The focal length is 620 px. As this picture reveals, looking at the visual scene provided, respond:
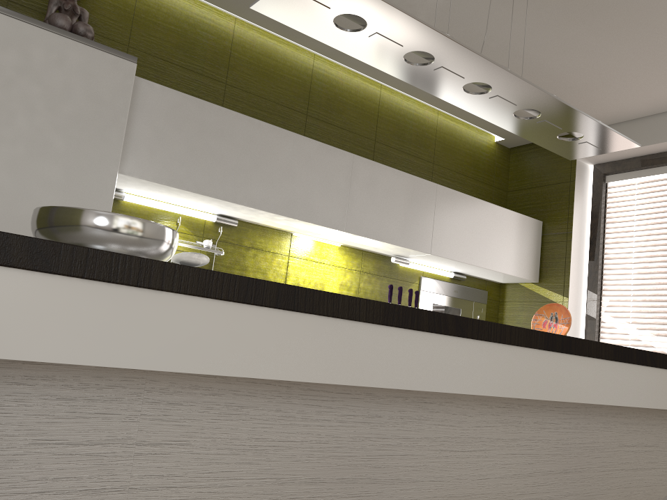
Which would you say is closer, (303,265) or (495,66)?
(495,66)

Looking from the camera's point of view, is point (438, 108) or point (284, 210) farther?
point (438, 108)

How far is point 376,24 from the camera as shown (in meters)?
1.86

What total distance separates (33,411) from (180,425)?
0.98ft

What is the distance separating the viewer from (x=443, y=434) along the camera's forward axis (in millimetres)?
1811

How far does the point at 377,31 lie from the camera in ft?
6.23

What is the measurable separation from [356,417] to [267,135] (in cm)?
175

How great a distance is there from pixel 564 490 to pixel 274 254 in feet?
6.10

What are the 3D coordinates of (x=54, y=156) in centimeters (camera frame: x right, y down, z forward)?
(-103, -35, 230)

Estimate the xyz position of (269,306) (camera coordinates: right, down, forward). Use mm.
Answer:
(-129, 113, 1244)

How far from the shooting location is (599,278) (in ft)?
13.4

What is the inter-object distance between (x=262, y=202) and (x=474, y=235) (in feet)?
5.01

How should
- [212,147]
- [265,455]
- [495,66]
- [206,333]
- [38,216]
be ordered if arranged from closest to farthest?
[206,333]
[38,216]
[265,455]
[495,66]
[212,147]

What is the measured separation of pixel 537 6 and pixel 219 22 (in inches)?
62.8

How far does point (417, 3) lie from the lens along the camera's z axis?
2.93 meters

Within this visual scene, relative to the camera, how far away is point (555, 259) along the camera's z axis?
4194 mm

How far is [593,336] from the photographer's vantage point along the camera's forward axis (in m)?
4.03

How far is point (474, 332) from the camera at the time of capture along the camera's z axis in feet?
5.27

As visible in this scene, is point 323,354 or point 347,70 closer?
point 323,354

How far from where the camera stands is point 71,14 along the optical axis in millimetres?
2661

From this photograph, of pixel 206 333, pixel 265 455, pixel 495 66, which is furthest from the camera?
pixel 495 66

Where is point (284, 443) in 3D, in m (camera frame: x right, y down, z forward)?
(-0.12, 0.47, 1.49)

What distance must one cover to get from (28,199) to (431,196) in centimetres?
221
